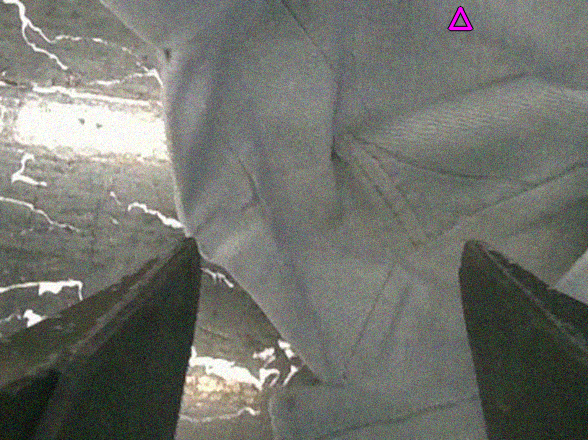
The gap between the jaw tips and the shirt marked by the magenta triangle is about 0.099 m.
